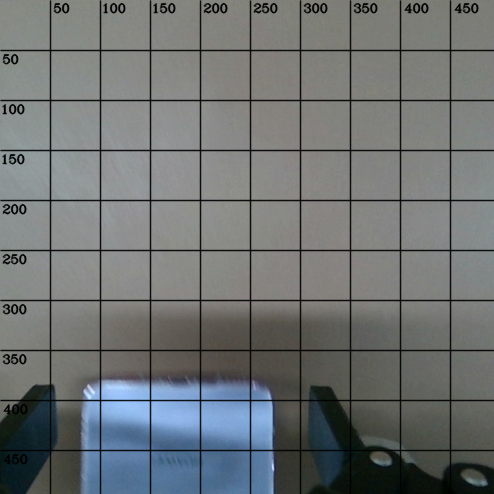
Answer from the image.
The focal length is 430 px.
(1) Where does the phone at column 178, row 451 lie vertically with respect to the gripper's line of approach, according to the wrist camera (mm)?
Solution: down: 17 millimetres
